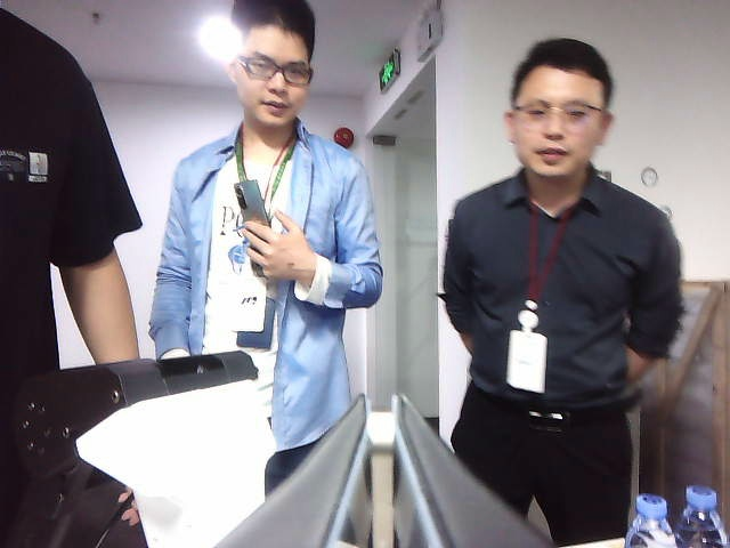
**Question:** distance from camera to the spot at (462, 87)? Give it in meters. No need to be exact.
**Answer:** 1.88 meters.

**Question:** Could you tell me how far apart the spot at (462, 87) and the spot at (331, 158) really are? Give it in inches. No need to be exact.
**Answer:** 38 inches.

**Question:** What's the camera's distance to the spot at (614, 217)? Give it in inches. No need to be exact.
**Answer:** 34 inches.

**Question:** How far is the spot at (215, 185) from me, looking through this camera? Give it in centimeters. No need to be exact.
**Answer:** 105 centimeters.

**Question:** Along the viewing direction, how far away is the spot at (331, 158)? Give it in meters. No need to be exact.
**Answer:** 1.12 meters.

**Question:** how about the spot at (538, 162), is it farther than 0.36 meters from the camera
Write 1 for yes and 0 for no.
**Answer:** 1

